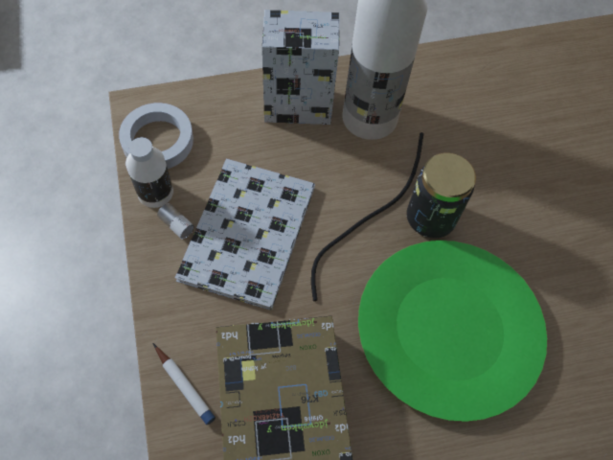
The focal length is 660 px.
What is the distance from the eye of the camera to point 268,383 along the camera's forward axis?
30.81 inches

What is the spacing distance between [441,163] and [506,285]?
19.4cm

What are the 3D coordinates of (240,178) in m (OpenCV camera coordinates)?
(-0.097, -0.076, 0.966)

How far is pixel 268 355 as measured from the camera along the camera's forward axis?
31.44 inches

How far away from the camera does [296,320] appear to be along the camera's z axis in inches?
32.28

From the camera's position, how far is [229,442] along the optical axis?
750mm

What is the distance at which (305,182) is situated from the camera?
3.173 ft

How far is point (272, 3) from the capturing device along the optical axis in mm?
1998

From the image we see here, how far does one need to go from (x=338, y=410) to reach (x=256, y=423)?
97mm

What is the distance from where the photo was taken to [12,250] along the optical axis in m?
1.594

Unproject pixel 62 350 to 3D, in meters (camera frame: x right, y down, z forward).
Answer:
(-0.557, 0.275, 1.486)

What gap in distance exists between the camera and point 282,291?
35.49 inches

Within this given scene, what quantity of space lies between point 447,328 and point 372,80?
13.83 inches

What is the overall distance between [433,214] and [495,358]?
0.676 feet

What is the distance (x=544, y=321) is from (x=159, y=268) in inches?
20.73

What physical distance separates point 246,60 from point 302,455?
1.376 metres

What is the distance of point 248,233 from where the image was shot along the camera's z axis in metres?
0.926

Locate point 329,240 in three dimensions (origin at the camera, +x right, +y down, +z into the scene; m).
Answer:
(0.032, 0.014, 0.940)
